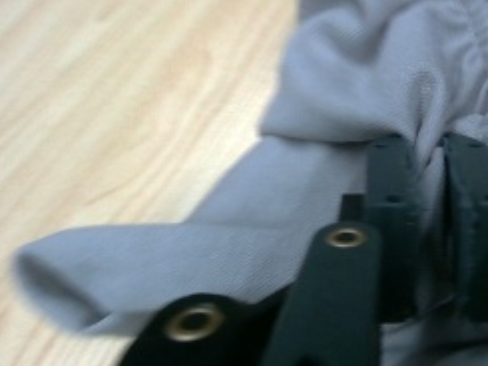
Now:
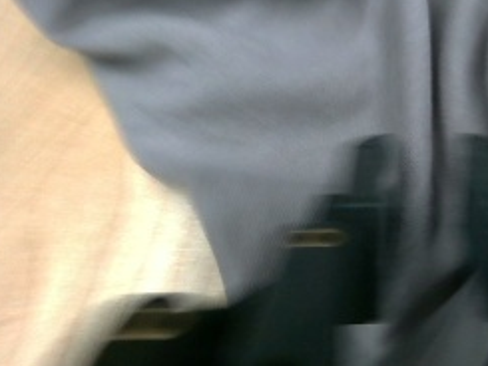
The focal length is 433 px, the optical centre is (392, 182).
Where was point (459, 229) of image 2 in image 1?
moved
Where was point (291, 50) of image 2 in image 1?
out of view
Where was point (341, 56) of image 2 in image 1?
out of view
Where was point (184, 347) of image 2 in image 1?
on the gripper
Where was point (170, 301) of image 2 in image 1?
on the gripper
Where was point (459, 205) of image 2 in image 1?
moved
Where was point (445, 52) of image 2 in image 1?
out of view
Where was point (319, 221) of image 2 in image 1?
on the gripper
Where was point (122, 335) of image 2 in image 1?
on the gripper
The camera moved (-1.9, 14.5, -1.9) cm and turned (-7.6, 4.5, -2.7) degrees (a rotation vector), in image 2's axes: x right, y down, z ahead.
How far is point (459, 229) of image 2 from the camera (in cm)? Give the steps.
In image 1: it moved, so can't triangulate
Depth by eye ≈ 10.1 cm
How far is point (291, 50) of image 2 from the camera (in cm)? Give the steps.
In image 1: out of view, so can't triangulate
Depth by eye ≈ 12.5 cm
